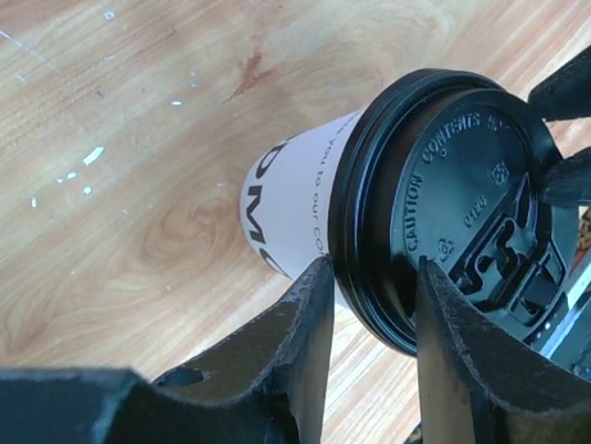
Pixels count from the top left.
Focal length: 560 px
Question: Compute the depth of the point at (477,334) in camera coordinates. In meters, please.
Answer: approx. 0.092 m

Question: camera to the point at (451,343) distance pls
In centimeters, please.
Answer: approx. 8.8 cm

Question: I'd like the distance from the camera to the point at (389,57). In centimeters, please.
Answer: approx. 28.1 cm

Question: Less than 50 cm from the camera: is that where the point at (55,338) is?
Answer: yes

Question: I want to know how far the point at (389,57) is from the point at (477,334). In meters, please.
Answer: approx. 0.217 m

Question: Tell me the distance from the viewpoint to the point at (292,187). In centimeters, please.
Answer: approx. 17.7 cm

